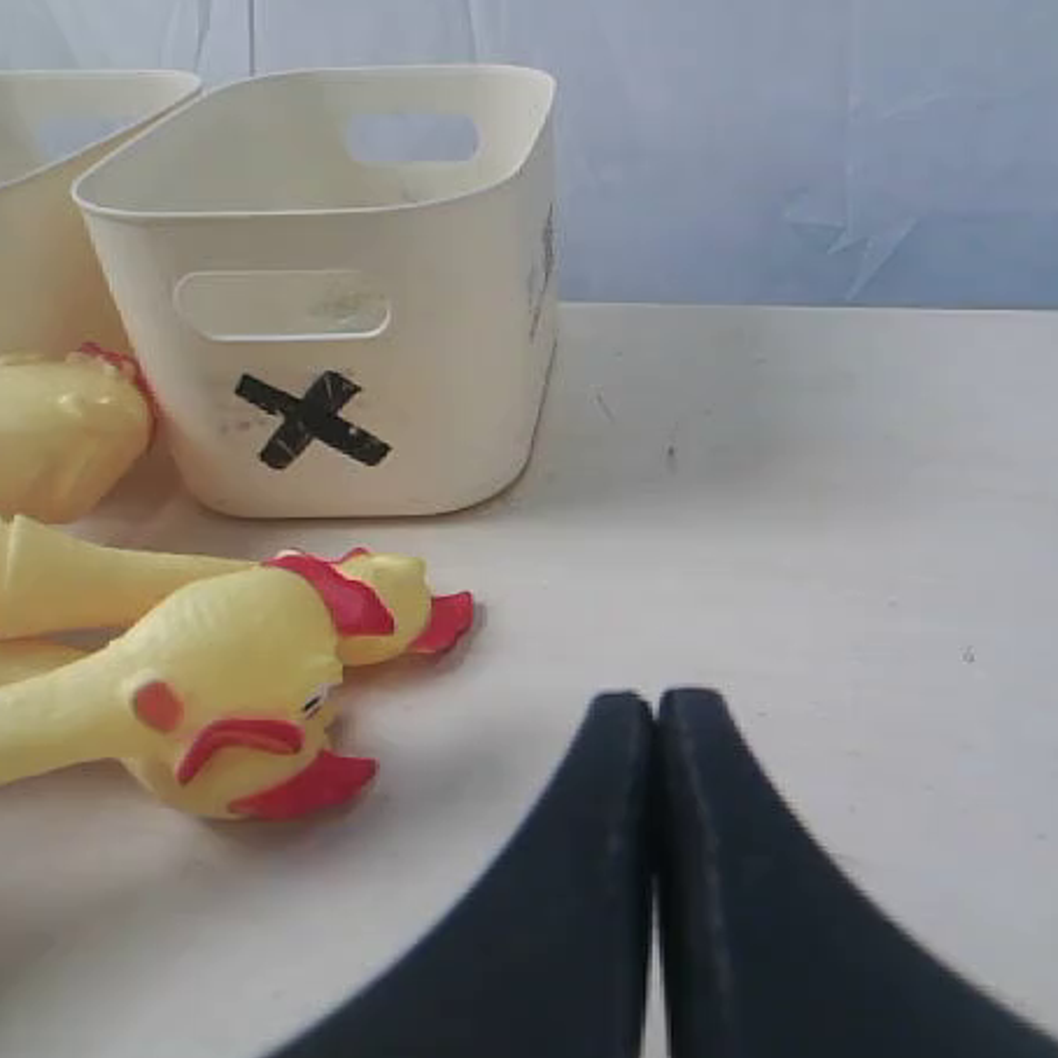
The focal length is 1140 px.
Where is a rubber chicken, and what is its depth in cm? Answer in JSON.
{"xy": [206, 700], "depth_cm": 32.6}
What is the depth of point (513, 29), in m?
0.774
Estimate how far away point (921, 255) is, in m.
0.803
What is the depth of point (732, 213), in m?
0.814
